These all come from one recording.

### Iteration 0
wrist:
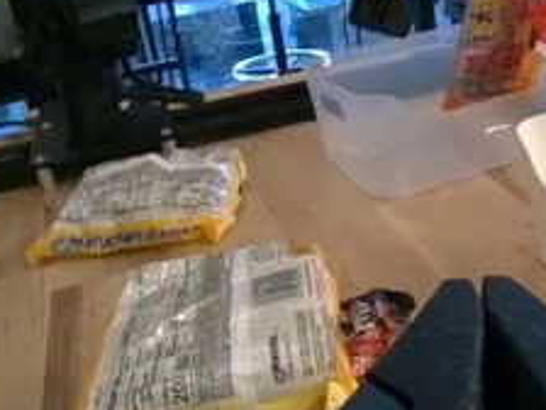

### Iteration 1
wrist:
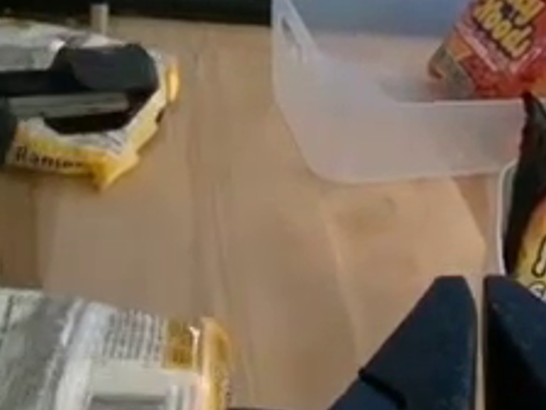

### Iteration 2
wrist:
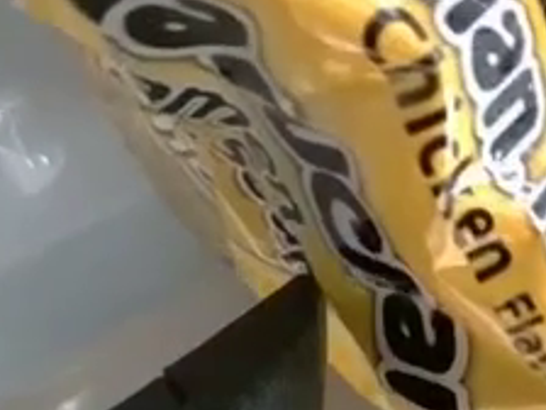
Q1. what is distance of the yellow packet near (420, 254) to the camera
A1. 7.5 cm

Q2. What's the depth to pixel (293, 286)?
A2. 10.0 cm

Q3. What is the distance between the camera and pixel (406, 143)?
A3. 6.9 cm

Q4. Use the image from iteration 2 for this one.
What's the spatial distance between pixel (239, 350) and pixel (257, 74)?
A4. 2.9 cm

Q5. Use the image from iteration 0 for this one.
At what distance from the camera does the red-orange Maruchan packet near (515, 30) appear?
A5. 55.9 cm

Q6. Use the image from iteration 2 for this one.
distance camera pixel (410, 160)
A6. 7.0 cm

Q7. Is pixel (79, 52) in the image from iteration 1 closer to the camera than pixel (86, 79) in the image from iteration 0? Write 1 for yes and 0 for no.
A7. 1

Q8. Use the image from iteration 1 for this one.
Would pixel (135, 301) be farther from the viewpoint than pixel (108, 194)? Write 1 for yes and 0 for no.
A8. 0

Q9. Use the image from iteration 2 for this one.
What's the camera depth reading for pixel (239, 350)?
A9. 8.3 cm

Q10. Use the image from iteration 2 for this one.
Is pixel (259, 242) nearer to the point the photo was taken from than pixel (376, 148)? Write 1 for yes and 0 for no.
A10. 0

